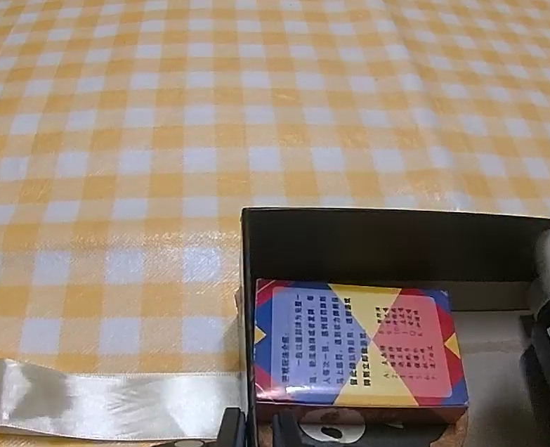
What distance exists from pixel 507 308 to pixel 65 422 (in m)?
0.223

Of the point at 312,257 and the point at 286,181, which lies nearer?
the point at 312,257

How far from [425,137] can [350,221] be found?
16.4 cm

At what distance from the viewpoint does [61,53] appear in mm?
376

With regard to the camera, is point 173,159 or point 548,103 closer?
point 173,159

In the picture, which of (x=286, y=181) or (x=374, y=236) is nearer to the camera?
(x=374, y=236)

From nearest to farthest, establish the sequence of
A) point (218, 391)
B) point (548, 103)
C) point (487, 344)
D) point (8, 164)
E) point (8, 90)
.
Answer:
point (218, 391) → point (487, 344) → point (8, 164) → point (8, 90) → point (548, 103)

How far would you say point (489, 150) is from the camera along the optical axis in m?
0.348

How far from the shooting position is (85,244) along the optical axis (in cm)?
26.4

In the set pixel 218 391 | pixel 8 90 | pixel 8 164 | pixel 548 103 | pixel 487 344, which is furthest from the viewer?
pixel 548 103

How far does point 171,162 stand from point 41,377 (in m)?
0.151

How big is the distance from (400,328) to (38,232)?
19.3cm

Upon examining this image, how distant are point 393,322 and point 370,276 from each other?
2.6 centimetres

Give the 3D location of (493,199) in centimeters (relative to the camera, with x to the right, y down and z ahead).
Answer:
(14.0, -1.9, 31.7)

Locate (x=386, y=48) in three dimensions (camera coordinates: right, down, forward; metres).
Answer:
(0.091, -0.145, 0.408)

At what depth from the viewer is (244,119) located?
0.339 meters

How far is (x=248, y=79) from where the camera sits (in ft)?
1.207

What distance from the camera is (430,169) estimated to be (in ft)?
1.073

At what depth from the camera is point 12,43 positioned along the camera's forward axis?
0.386 meters

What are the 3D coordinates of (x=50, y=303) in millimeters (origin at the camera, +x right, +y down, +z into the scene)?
(-110, 37, 238)

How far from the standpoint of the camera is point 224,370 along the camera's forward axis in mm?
225

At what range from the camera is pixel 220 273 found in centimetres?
26.0

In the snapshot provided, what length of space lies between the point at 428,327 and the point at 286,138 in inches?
6.39
